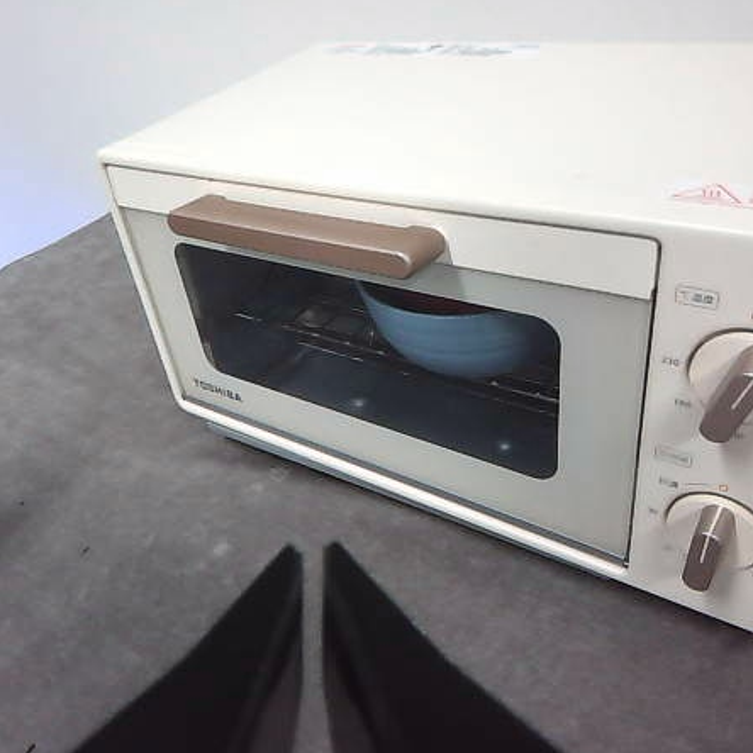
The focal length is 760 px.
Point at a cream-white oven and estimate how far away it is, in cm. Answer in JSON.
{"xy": [482, 280], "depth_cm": 30.4}
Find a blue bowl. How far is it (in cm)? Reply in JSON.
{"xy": [489, 343], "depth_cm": 33.5}
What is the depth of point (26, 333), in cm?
70.2
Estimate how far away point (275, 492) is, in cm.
47.3
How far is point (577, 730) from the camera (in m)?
0.325
